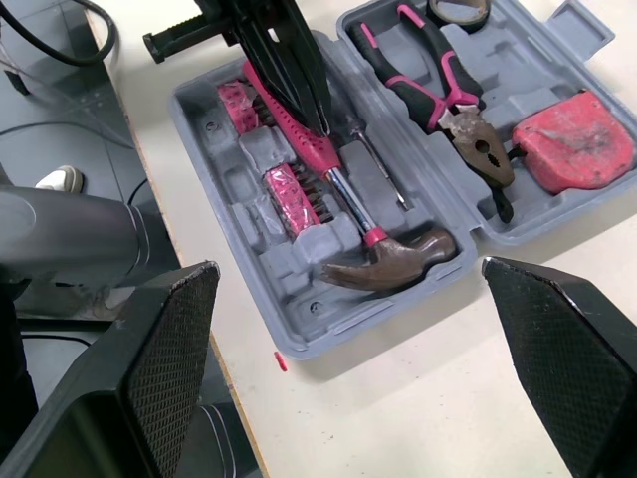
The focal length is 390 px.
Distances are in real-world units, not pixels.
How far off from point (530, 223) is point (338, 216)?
0.346 feet

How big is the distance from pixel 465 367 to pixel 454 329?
0.068ft

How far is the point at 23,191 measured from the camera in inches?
14.50

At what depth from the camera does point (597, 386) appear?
0.205 ft

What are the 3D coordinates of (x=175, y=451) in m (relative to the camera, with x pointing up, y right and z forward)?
(-0.039, -0.026, 0.072)

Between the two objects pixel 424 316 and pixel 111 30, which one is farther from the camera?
pixel 111 30

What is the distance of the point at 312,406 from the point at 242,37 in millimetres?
201

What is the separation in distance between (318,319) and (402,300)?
0.152 ft

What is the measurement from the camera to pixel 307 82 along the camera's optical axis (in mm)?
209

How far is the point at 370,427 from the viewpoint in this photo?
0.202 meters

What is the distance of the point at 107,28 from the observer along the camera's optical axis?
0.320 metres

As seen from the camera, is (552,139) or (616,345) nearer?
(616,345)

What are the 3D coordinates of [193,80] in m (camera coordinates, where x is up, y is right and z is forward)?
(0.110, -0.085, 0.265)

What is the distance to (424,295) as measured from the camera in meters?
0.202

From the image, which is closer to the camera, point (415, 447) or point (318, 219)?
point (415, 447)

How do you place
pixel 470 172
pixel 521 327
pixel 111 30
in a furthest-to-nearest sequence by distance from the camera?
1. pixel 111 30
2. pixel 470 172
3. pixel 521 327

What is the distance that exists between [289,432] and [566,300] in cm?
17.3

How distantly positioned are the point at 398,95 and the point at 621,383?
0.227m

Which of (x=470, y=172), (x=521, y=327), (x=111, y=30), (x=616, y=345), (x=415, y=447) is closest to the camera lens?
(x=616, y=345)

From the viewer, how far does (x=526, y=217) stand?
0.722 feet

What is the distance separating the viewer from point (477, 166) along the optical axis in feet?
0.754

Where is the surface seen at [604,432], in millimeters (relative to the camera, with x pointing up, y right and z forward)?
(-30, 46, 61)

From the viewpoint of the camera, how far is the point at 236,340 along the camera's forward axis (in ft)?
0.735
